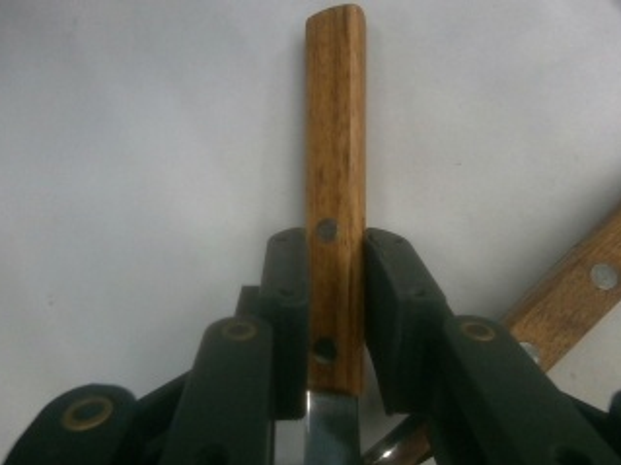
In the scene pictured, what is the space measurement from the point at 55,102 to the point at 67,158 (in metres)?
0.018

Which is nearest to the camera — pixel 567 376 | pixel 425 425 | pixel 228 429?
pixel 228 429

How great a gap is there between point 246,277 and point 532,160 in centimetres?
8.4

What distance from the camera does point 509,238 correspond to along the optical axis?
4.49 inches

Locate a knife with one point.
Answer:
(333, 146)

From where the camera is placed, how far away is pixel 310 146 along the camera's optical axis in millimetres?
90

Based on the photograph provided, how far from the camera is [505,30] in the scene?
12.3 centimetres

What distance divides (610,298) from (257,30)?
0.371ft

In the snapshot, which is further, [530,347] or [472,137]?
[472,137]

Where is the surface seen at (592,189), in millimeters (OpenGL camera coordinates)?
(76, 12, -116)

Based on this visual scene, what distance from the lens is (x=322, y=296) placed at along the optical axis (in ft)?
0.281

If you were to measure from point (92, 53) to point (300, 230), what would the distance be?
0.084m

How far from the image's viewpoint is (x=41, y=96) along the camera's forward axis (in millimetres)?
119

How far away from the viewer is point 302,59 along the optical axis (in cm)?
12.1

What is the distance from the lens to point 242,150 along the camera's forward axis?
4.60 inches

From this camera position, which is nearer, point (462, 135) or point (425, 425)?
point (425, 425)

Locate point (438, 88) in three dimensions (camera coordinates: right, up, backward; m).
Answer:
(0.036, 0.041, -0.120)

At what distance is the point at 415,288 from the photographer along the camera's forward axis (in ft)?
0.236
